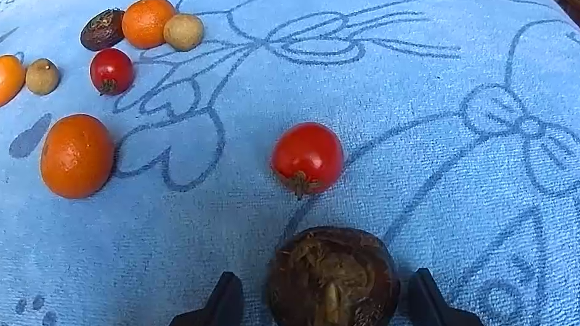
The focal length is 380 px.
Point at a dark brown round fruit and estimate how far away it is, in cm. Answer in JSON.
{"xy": [334, 288], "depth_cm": 9.9}
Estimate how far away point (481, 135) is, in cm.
16.2
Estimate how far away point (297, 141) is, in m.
0.138
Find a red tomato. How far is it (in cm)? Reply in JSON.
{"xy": [306, 160], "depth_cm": 13.5}
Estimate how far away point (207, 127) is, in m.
0.175
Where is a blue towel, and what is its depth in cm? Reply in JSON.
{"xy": [508, 163], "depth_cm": 15.1}
